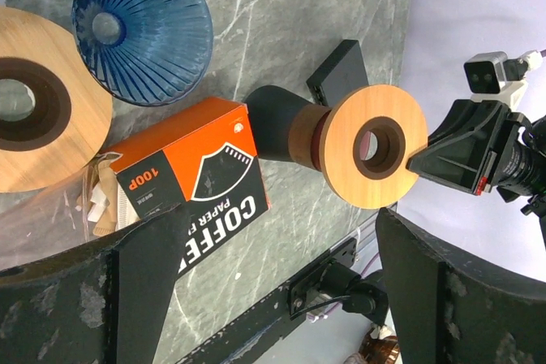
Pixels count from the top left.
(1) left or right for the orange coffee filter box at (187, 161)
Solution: left
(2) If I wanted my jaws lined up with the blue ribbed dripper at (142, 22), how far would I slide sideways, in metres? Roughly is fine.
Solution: 0.11 m left
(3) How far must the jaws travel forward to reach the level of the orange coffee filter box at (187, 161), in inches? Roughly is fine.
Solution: 5 in
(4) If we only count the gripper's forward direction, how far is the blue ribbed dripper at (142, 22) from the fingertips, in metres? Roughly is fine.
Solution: 0.18 m
